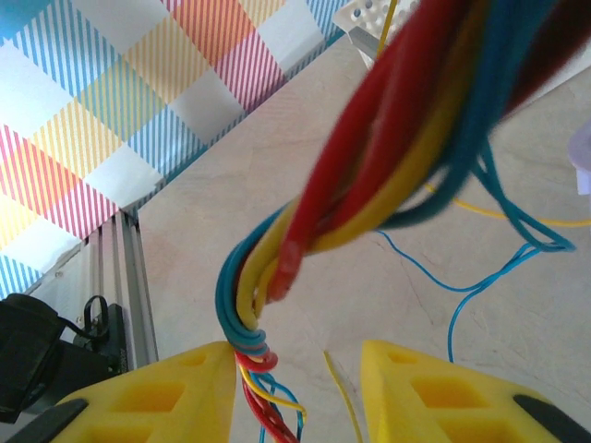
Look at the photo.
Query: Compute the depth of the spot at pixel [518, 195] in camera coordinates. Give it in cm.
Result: 26 cm
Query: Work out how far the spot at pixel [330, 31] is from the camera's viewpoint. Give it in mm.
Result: 591 mm
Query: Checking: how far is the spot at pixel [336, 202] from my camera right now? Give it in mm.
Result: 60 mm
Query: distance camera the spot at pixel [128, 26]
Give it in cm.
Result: 47 cm
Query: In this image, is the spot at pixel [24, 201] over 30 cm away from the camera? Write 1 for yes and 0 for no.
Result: 1
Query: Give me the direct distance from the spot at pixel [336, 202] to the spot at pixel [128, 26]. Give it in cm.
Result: 54 cm
